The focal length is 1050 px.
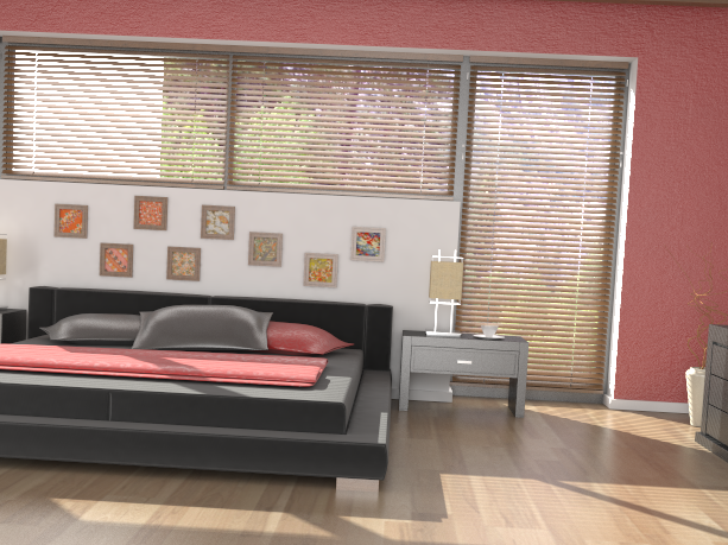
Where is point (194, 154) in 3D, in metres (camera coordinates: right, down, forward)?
(-1.07, -0.74, 6.67)

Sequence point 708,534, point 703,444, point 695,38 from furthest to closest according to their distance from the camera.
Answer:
point 695,38 > point 703,444 > point 708,534

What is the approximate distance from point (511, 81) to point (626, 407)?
6.92 ft

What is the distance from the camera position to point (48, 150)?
21.8 ft

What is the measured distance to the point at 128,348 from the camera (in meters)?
5.53

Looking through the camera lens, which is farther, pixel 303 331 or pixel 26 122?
pixel 26 122

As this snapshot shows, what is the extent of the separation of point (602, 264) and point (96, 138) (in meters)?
3.24

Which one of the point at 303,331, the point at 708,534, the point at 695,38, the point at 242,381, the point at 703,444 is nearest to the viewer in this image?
the point at 708,534

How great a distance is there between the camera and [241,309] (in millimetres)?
5716

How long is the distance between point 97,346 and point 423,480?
2.22 meters

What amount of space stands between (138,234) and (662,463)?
333cm

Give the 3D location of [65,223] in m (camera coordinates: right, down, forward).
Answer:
(-1.80, -0.29, 6.36)

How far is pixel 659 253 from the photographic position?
6.36 meters

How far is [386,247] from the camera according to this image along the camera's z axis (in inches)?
248

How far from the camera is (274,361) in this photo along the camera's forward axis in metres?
5.01

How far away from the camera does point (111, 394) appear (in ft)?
13.3

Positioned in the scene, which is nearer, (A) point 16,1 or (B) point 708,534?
(B) point 708,534

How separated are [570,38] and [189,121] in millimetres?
2382

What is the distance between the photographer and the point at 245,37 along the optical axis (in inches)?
252

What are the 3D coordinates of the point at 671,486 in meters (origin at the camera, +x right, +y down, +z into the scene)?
(1.26, 0.87, 4.28)

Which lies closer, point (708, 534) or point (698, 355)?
point (708, 534)

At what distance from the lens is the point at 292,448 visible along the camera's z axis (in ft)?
12.7

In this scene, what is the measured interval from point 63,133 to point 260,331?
2051mm
